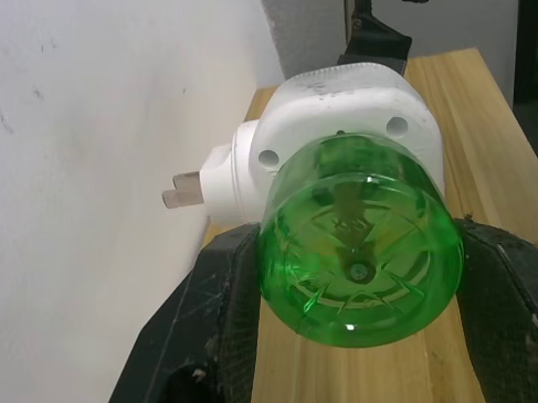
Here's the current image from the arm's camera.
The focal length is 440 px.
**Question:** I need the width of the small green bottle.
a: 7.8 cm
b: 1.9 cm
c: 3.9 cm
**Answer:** c

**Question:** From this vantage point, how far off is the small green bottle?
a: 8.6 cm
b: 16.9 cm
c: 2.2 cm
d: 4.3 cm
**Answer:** a

